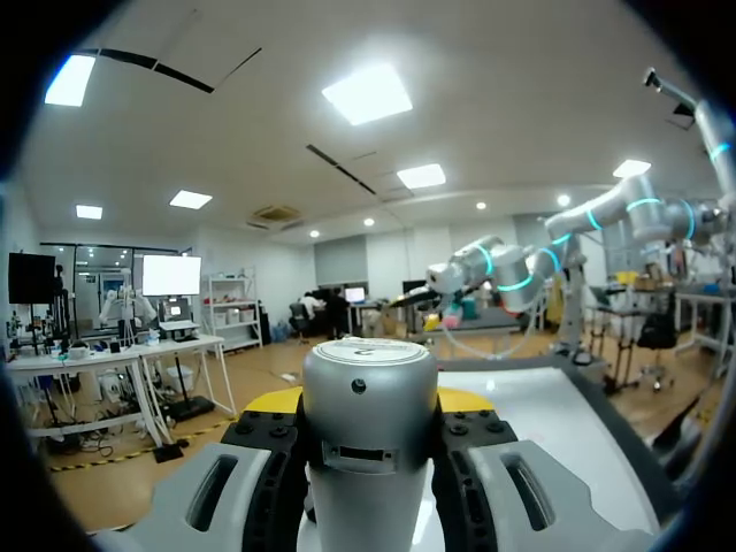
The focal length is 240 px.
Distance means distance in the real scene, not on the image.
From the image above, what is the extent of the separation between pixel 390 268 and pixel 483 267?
4542mm

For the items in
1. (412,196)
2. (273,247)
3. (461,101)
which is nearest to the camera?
(461,101)

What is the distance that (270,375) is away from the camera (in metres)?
2.90

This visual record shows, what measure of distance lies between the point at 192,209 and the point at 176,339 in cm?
270.5

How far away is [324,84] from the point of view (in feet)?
4.57

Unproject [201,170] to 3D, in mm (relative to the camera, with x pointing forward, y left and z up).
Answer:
(2158, 2068, 1369)

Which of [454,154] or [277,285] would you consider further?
[277,285]

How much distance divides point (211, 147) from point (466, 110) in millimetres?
2582

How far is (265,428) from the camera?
65mm

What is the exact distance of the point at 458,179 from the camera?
3.34 metres

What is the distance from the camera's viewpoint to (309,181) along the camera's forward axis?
3.11 m

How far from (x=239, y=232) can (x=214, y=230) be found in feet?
1.98

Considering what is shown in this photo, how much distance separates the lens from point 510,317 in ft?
5.82

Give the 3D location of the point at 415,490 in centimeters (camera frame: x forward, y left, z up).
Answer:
(7.1, -1.7, -8.3)

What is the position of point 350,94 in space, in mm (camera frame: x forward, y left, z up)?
(1482, 185, 1487)

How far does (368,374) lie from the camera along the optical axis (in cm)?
7.2

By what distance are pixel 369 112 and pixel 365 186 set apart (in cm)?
177.0

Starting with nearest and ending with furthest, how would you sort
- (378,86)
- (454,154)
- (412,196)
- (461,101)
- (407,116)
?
(378,86) < (461,101) < (407,116) < (454,154) < (412,196)

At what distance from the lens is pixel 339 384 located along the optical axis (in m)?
0.07

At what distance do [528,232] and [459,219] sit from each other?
152.1 centimetres

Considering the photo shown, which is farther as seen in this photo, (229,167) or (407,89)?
(229,167)

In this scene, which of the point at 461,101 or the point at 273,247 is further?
the point at 273,247

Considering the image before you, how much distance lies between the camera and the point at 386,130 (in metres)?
2.13
